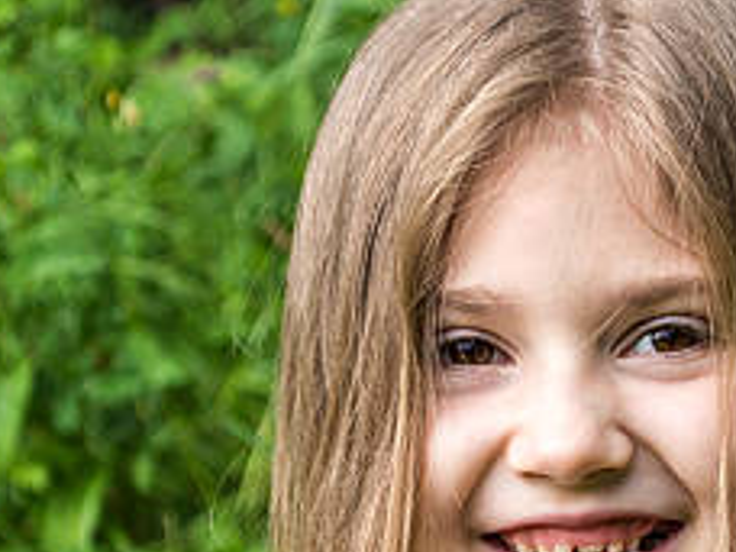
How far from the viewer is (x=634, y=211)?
144 centimetres

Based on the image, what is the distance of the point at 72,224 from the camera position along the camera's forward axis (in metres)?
3.43

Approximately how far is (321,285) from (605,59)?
26 cm

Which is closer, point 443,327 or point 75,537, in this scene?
point 443,327

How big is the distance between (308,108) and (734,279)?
2.30 m

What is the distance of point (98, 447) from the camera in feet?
11.3

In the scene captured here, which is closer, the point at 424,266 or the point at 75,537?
the point at 424,266

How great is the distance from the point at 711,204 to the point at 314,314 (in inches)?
12.5

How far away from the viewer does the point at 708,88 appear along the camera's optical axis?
1.48 meters

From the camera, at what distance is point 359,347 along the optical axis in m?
1.56

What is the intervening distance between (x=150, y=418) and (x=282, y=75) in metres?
0.58

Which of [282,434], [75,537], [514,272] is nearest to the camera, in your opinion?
[514,272]

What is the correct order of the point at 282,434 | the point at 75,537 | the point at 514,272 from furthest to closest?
the point at 75,537 > the point at 282,434 > the point at 514,272

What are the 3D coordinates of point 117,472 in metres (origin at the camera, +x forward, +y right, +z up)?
(3.57, -0.37, -0.30)

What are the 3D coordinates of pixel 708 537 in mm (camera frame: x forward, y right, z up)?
(1447, 210, -162)

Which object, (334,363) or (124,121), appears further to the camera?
(124,121)

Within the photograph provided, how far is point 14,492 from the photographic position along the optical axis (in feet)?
11.4

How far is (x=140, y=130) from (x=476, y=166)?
2329mm

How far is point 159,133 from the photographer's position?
12.4 ft

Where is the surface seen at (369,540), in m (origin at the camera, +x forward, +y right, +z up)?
(1.57, 0.00, -0.18)

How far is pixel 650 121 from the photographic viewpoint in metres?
1.45

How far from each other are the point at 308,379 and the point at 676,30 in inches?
14.1

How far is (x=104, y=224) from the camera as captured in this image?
348 centimetres
